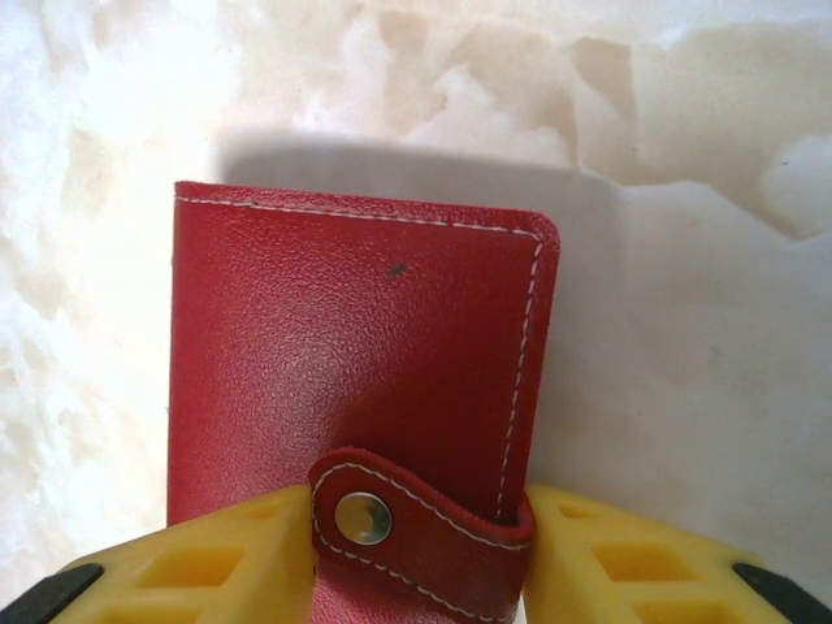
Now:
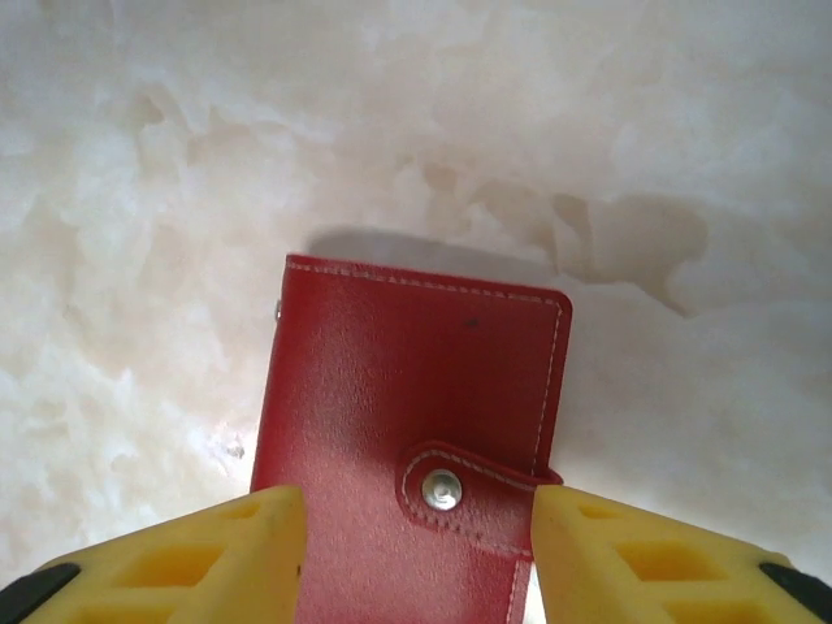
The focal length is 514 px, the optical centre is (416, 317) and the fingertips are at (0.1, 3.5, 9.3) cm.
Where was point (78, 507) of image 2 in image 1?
[34, 461]
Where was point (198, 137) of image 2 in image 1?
[104, 7]
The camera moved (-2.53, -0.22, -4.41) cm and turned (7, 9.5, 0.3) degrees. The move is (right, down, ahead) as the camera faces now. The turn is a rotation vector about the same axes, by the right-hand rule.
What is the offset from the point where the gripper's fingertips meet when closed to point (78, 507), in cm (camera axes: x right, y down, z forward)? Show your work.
In image 1: (34, 461)
Lens distortion: small
Without the rotation = (34, 461) rotated by (-7, -9.5, -0.3) degrees = (-142, 565)
Shift in x = -142 − 78 = -220 px
Pixels from centre = -142 − 416 = -558 px
Depth = (focal length × move right − pixels from centre × move ahead) / shift = (514 × (-2.53) − (-558) × (-4.41)) / (-220) = (-1300.42 − 2460.78) / (-220) = -3761.2 / (-220) = 17.1 cm
Right of the camera ≈ -11.4 cm
Down from the camera ≈ 6.4 cm
From the fingertips = (right, down, depth) − fingertips = (-11.4, 6.4, 17.1) − (0.1, 3.5, 9.3) = (-11.5, 2.9, 7.8) cm
If I closed now, would that point be between the fingertips? no
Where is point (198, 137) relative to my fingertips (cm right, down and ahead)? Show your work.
In image 1: (104, 7)
Lens distortion: small
Without the rotation = (104, 7) rotated by (-7, -9.5, -0.3) degrees = (-1, 58)
Shift in x = -1 − 198 = -199 px
Pixels from centre = -1 − 416 = -417 px
Depth = (focal length × move right − pixels from centre × move ahead) / shift = (514 × (-2.53) − (-417) × (-4.41)) / (-199) = (-1300.42 − 1838.97) / (-199) = -3139.39 / (-199) = 15.8 cm
Right of the camera = (x − centre x) × depth / focal length = (198 − 416) × 15.8 / 514 = -6.7 cm
Down from the camera = (y − centre y) × depth / focal length = (137 − 317) × 15.8 / 514 = -5.5 cm
From the fingertips = (right, down, depth) − fingertips = (-6.7, -5.5, 15.8) − (0.1, 3.5, 9.3) = (-6.8, -9.0, 6.5) cm
If I closed now, would that point be between the fingertips? no
